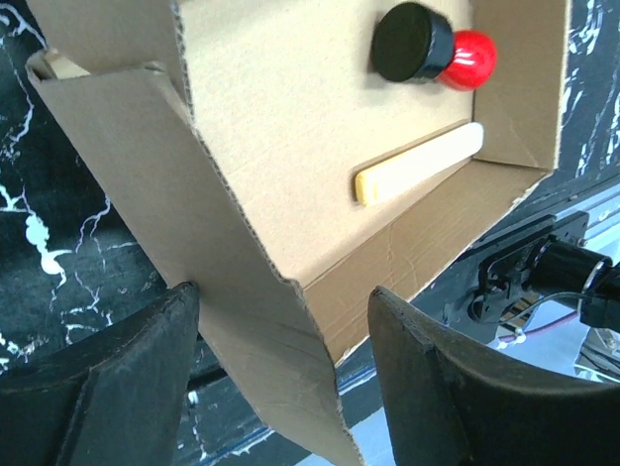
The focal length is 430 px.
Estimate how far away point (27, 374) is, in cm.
7.2
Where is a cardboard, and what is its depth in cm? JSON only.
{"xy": [227, 116], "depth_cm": 19.9}
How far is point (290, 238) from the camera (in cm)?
24.3
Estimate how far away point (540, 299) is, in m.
0.455
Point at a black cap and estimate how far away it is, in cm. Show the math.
Position in the image: (414, 32)
Edge pixels: (372, 42), (453, 42)
Size in the image = 453 - 372 = 81 px
Actual size ~ 4.2 cm
Depth = focal length * actual size / size in the image = 430 * 4.2 / 81 = 22.3 cm
